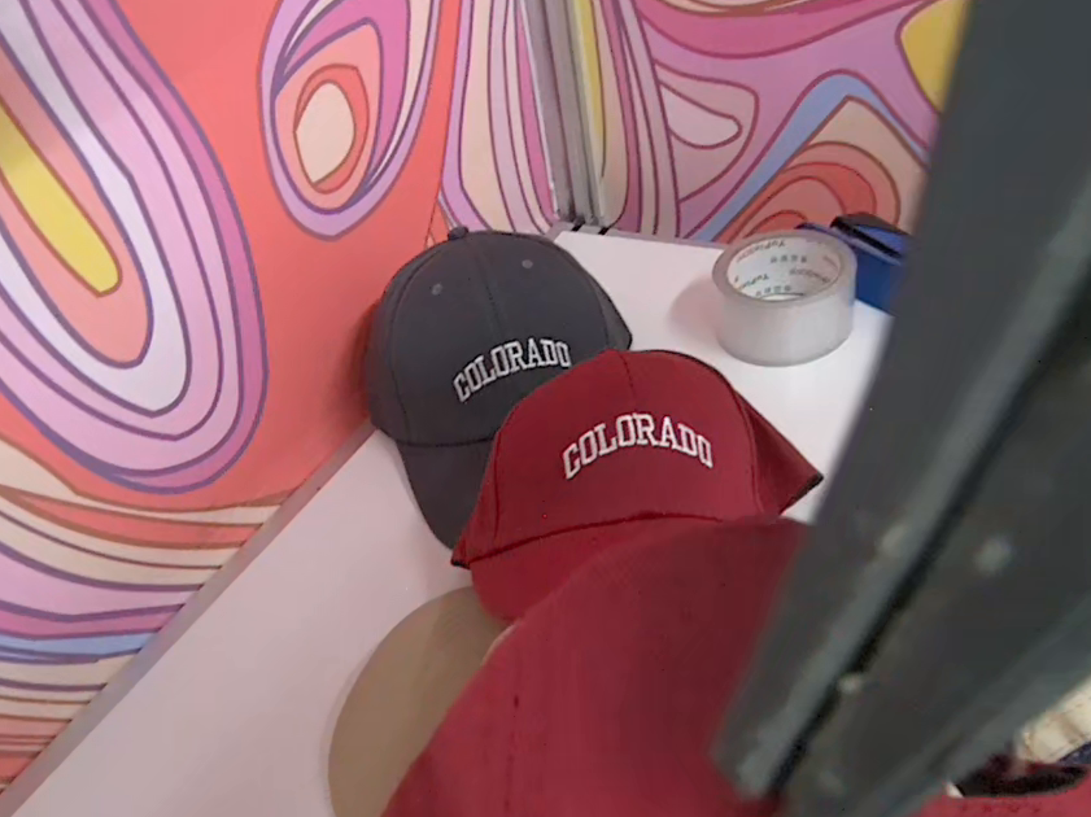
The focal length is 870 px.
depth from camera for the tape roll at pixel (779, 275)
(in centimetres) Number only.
63.4

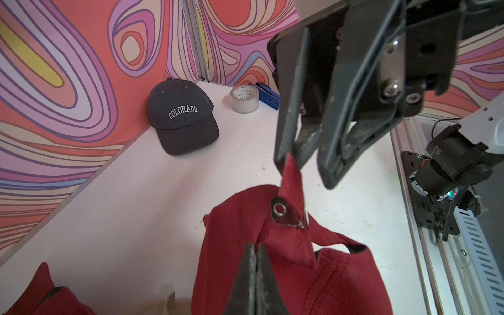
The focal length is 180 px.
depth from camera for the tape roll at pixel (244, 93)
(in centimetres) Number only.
61.6

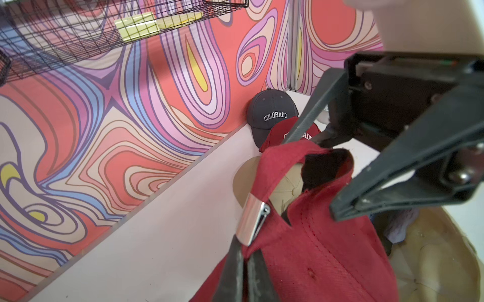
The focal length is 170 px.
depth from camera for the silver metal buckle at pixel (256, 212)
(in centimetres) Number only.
8.4

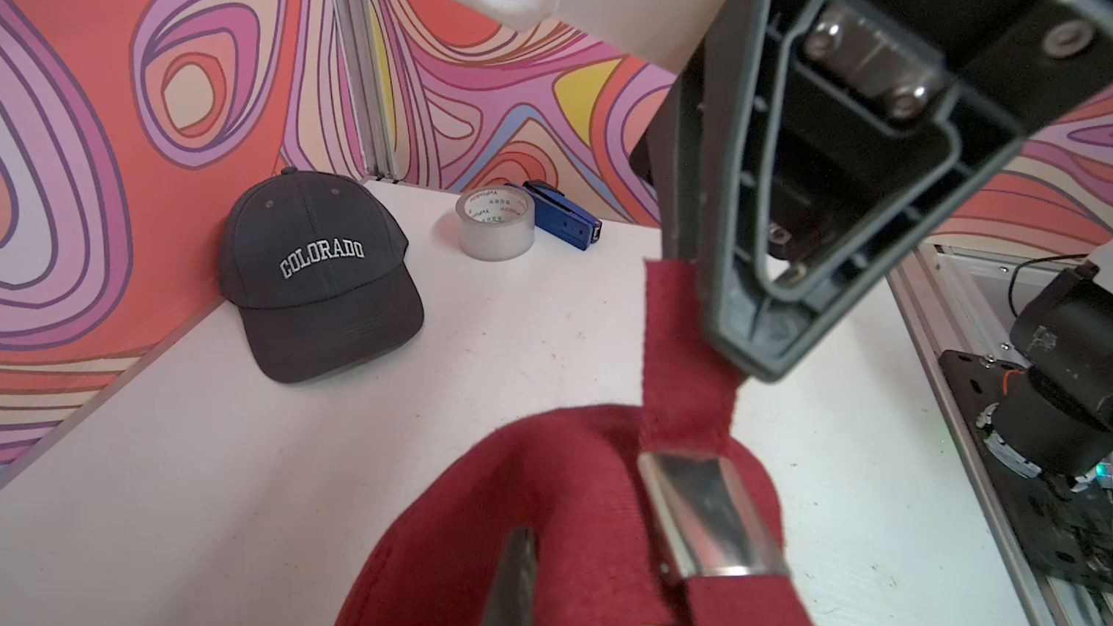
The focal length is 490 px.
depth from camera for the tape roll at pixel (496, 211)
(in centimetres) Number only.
63.2

